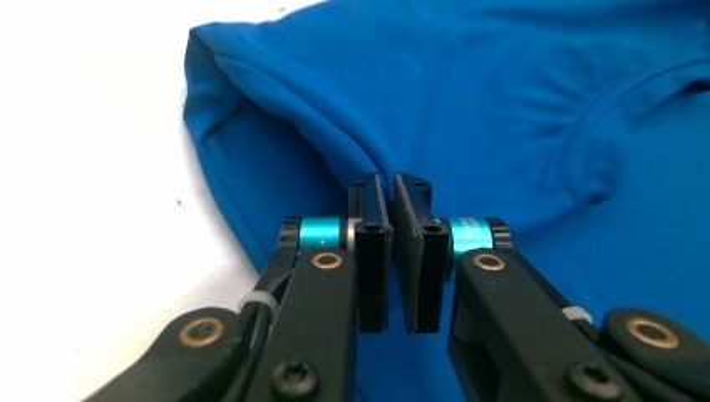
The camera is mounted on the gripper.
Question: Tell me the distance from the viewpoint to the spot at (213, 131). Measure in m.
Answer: It's about 0.133 m away.

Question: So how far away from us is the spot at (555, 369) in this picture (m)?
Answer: Looks like 0.049 m.

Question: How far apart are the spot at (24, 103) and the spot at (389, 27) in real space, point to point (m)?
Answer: Around 0.154 m, point to point.

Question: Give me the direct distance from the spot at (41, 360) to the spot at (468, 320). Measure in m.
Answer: Somewhere around 0.116 m.

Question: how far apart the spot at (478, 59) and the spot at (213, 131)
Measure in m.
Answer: approx 0.132 m

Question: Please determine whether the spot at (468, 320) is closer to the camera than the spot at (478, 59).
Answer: Yes

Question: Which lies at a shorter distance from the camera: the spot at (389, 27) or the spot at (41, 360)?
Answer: Looks like the spot at (41, 360).

